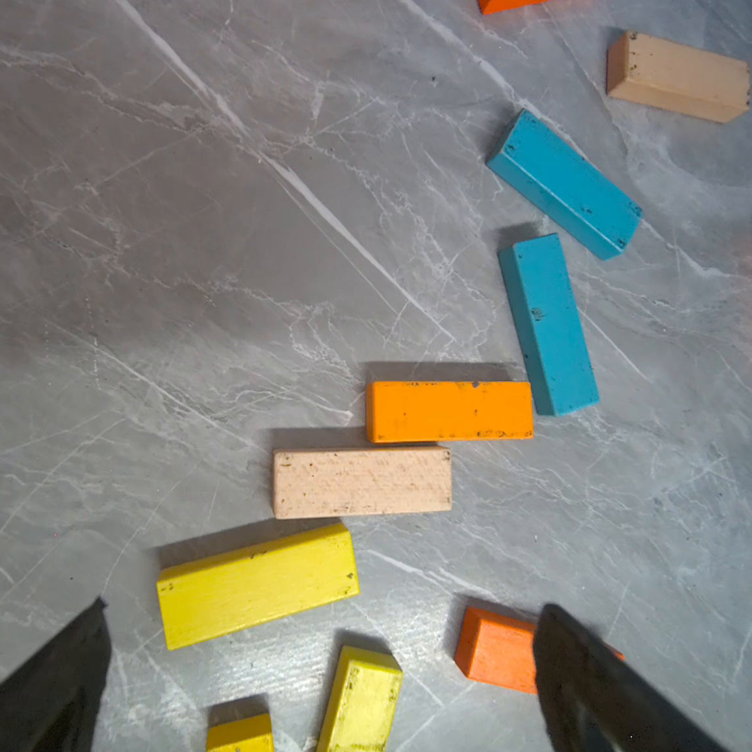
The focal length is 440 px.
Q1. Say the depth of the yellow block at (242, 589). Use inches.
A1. Roughly 7.7 in

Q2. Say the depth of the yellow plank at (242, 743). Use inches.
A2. Roughly 7.6 in

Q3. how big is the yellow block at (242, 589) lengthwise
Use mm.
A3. Roughly 87 mm

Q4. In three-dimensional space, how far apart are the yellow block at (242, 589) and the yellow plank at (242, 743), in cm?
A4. Roughly 6.3 cm

